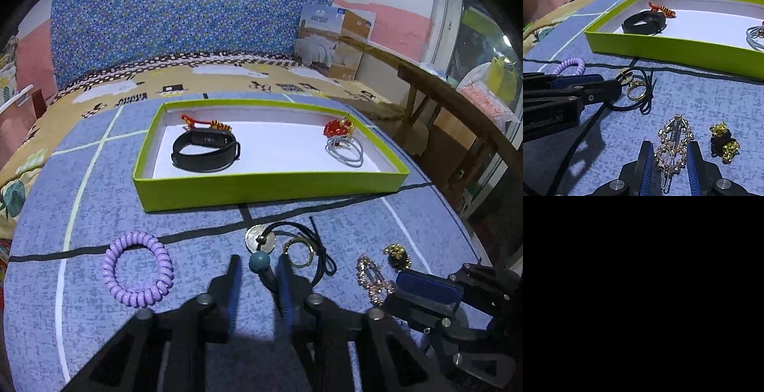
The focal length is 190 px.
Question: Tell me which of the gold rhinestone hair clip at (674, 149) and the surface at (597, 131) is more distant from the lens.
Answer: the surface at (597, 131)

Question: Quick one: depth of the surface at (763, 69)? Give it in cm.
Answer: 15 centimeters

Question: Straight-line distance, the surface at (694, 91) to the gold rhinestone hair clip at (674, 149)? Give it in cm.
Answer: 6 centimeters

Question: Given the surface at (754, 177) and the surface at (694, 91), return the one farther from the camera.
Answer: the surface at (694, 91)

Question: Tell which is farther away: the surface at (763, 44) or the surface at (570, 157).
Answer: the surface at (763, 44)

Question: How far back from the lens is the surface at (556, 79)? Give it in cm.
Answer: 17 centimeters

